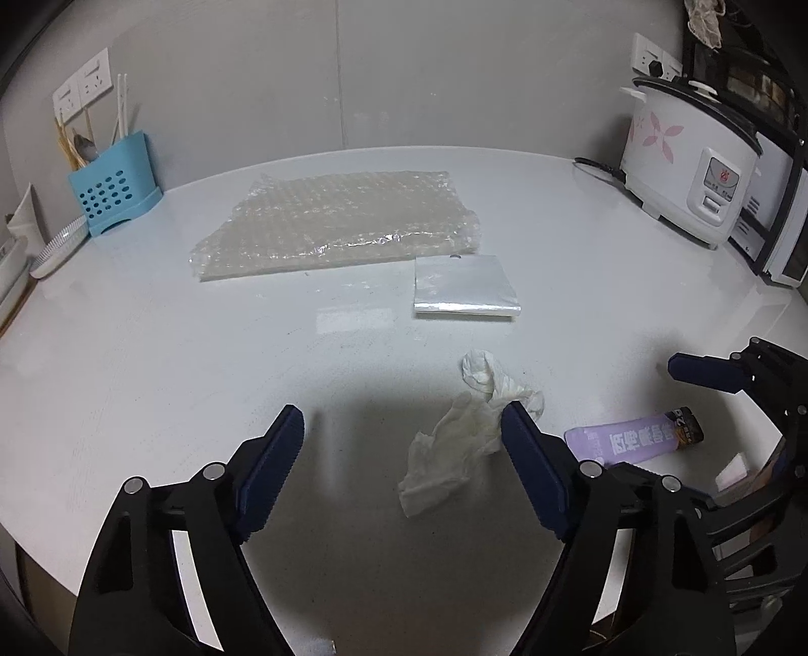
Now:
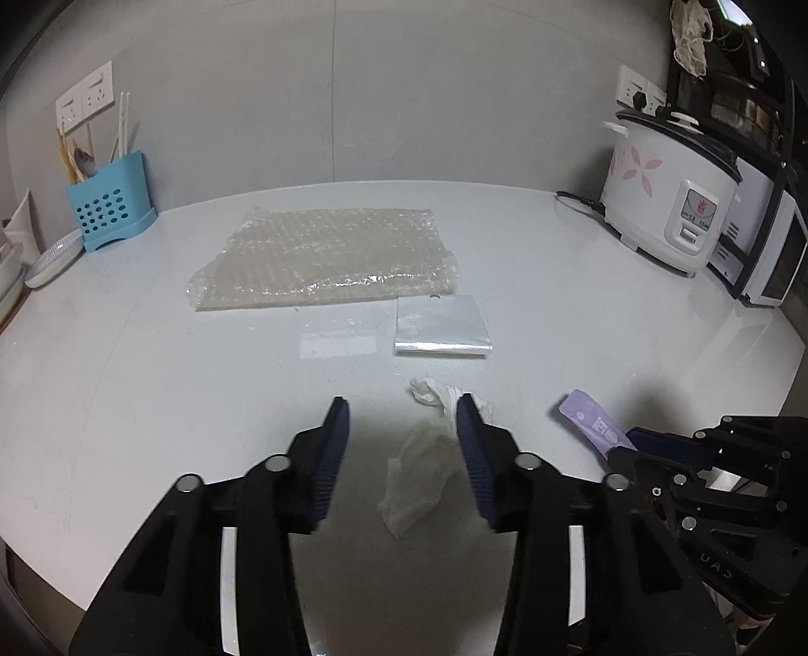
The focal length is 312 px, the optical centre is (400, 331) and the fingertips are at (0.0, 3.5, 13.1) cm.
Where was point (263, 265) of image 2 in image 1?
[271, 230]
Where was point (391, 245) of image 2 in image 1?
[406, 206]
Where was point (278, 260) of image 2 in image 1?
[286, 225]
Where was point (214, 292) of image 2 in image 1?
[218, 260]
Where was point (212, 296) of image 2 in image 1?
[216, 264]
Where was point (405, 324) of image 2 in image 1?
[424, 284]
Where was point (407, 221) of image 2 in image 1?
[423, 183]
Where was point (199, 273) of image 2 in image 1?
[203, 242]
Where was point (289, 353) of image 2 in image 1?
[302, 322]
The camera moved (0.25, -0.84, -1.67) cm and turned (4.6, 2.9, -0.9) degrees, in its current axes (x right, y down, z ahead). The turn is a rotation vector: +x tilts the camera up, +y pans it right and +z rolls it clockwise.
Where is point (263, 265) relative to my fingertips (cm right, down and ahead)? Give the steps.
Same point in image 1: (271, 230)
Lens distortion: too large to triangulate
Estimated depth ≈ 24.7 cm
Right of the camera ≈ -11.9 cm
Down from the camera ≈ -5.8 cm
From the fingertips = (right, down, depth) - fingertips = (-11.9, -5.8, 24.7) - (0.0, 3.5, 13.1) = (-11.9, -9.3, 11.6) cm
Between the fingers? no
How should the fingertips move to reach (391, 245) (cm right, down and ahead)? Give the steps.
Same point in image 1: (406, 206)
Lens distortion: too large to triangulate
Estimated depth ≈ 28.5 cm
Right of the camera ≈ -0.9 cm
Down from the camera ≈ -8.1 cm
From the fingertips = (right, down, depth) - fingertips = (-0.9, -8.1, 28.5) - (0.0, 3.5, 13.1) = (-0.9, -11.6, 15.4) cm
Between the fingers? no
